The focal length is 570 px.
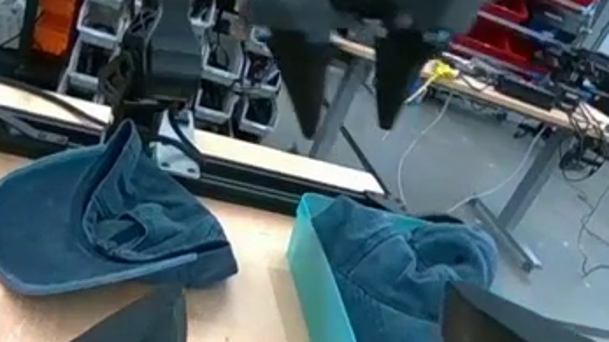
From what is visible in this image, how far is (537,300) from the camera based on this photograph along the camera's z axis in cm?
270.6

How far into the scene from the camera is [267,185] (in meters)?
0.710

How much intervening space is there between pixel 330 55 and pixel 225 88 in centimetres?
195.3

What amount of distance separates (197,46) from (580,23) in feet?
16.511

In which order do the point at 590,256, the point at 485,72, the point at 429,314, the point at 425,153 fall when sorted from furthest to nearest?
the point at 425,153, the point at 590,256, the point at 485,72, the point at 429,314

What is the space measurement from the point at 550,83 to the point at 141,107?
106.04 inches

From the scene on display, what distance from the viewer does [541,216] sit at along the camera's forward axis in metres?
3.724

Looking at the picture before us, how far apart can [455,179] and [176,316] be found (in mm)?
3631

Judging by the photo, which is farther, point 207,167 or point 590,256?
point 590,256

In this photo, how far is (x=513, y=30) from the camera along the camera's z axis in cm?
486.0

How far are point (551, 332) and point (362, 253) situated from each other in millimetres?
422

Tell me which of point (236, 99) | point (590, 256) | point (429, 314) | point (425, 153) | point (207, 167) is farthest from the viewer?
point (425, 153)

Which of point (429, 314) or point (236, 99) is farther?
point (236, 99)

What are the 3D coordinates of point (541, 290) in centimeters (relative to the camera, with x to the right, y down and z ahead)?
(113.8, 58.2, 281.5)

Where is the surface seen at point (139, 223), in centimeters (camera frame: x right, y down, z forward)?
(-15.6, 5.0, 52.2)

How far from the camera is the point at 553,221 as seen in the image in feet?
12.180

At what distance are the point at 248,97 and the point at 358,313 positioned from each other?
191.5 cm

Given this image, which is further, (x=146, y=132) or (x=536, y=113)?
(x=536, y=113)

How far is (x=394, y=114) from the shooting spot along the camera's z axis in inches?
18.45

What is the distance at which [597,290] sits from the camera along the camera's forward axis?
10.046ft

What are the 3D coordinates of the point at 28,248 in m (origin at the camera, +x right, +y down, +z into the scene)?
(-0.230, 0.064, 0.452)

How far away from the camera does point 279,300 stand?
536 millimetres

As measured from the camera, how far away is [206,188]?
2.123 feet
